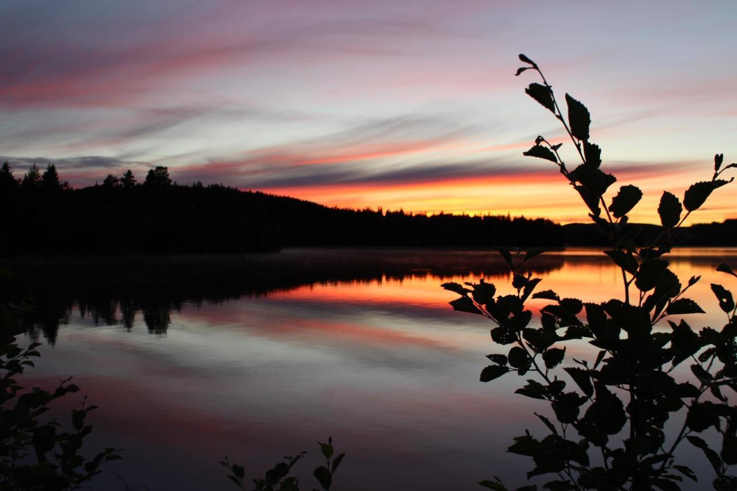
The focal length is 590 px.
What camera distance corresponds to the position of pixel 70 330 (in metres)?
14.0

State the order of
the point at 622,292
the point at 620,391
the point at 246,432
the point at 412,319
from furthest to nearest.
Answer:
the point at 622,292, the point at 412,319, the point at 620,391, the point at 246,432

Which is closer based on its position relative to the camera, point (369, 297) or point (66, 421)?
point (66, 421)

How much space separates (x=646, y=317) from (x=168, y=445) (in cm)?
615

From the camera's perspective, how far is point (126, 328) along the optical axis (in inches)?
567

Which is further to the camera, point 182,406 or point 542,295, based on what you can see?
point 182,406

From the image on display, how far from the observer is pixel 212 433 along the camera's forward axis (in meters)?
6.98

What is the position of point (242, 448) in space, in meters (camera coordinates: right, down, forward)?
(-1.38, 2.23, 6.52)

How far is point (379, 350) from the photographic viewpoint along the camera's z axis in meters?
12.2

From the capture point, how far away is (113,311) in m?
17.5

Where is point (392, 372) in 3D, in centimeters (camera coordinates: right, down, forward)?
(43, 220, 1030)

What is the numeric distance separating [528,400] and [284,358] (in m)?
4.78

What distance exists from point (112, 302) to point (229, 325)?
6819 mm

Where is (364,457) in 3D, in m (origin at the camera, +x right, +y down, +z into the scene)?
(-0.05, 2.26, 6.32)

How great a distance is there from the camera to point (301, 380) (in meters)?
9.49

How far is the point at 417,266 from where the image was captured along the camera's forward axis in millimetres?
46156

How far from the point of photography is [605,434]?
1695 millimetres

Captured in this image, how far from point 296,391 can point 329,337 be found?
16.2 feet

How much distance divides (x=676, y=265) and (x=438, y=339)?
42.9 m

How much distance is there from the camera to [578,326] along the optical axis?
1663 millimetres

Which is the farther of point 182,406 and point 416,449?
point 182,406

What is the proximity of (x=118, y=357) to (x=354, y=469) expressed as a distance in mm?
6786

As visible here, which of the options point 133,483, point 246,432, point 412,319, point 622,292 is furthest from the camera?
point 622,292
